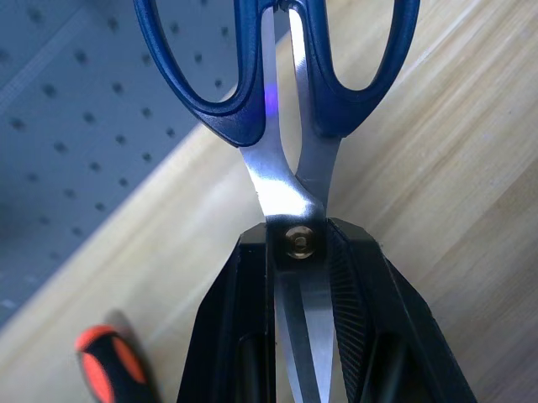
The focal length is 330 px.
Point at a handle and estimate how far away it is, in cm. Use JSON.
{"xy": [116, 377], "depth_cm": 18.2}
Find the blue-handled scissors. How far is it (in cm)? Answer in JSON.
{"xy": [301, 253], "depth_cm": 9.6}
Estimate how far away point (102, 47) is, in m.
0.17
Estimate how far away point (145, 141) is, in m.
0.22
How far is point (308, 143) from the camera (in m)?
0.09
